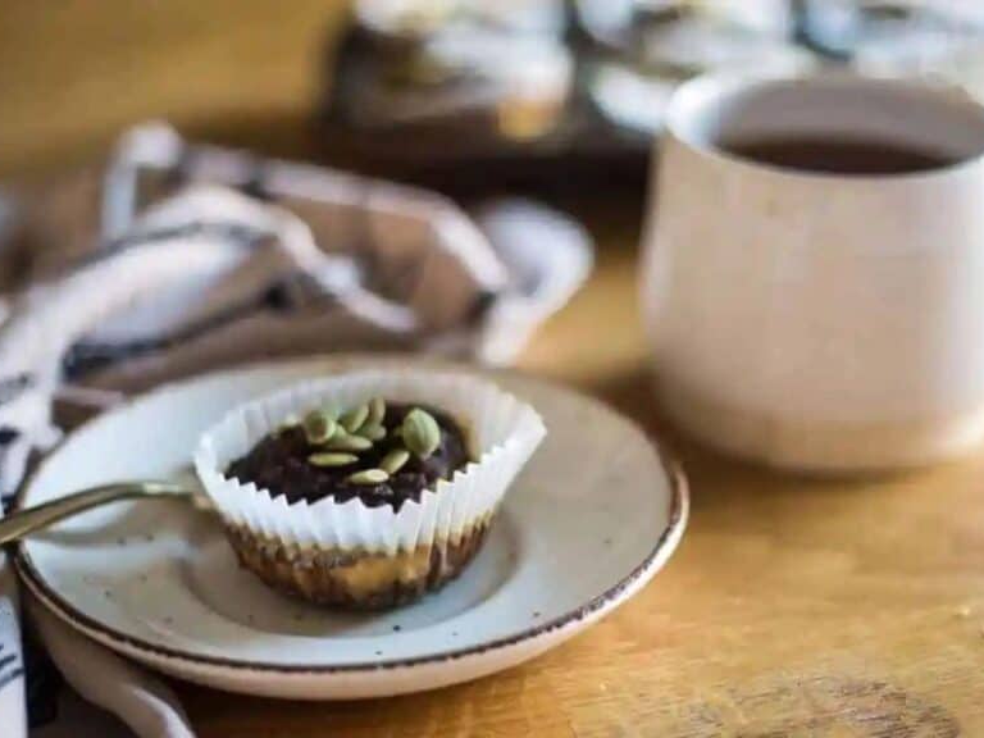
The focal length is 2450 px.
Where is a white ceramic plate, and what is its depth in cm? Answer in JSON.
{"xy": [311, 647], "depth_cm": 51.5}
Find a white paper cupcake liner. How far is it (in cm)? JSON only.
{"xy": [352, 518], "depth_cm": 52.6}
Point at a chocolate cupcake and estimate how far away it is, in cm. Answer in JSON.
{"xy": [367, 482], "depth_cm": 53.2}
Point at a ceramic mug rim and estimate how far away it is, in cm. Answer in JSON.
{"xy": [748, 85], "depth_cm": 63.7}
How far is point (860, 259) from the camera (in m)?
0.579
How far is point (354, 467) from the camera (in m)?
0.539
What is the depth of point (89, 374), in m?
0.629
